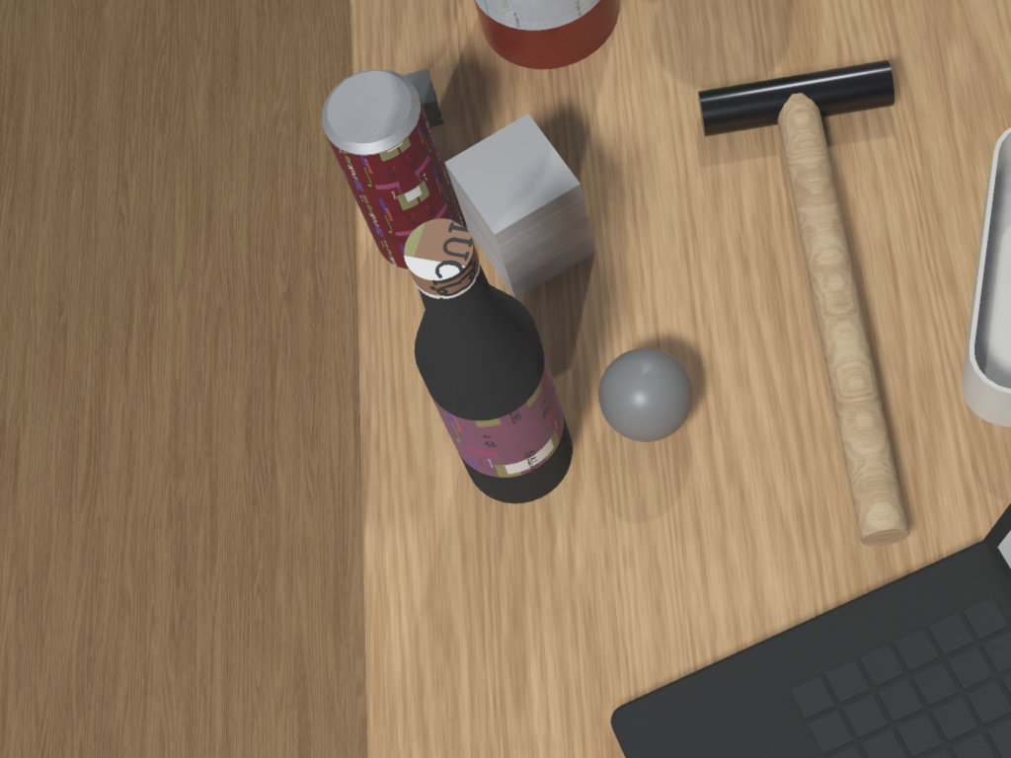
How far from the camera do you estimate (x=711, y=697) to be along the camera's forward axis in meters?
0.82

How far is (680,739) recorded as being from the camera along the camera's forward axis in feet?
2.66

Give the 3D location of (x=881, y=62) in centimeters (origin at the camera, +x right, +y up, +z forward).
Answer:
(21.7, 18.3, 94.1)

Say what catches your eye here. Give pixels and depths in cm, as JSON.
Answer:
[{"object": "can", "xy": [388, 157], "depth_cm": 84.8}, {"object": "block", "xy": [521, 205], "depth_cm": 87.8}]

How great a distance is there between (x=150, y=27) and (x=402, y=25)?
115.0 centimetres

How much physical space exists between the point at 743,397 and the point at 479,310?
0.23m

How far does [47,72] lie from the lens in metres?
2.09

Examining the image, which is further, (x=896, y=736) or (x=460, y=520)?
(x=460, y=520)

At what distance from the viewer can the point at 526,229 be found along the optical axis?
2.908 feet

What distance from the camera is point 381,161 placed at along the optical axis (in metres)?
0.85

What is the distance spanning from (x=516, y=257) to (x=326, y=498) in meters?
0.92

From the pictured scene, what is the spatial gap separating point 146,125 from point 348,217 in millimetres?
306

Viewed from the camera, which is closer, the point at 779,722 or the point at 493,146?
the point at 779,722

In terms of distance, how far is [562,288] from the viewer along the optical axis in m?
0.94

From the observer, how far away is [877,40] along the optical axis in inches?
38.45

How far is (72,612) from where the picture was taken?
1.77 m

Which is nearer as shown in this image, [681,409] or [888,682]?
[888,682]

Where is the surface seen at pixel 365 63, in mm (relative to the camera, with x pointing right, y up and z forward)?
(-88, 199, 1029)
